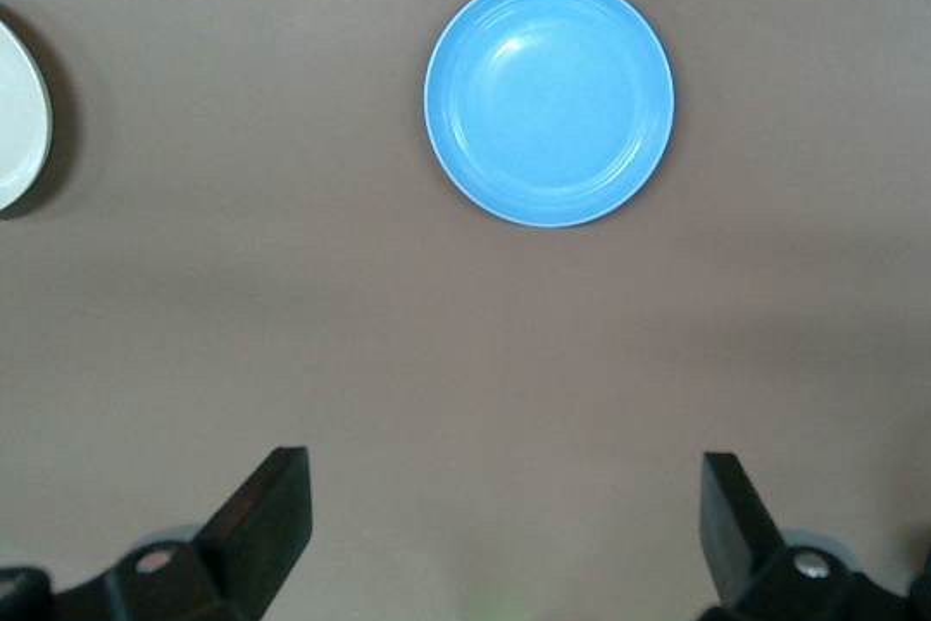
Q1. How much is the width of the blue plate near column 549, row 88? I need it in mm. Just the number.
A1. 200

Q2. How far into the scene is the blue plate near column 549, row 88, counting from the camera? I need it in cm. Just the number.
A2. 54.5

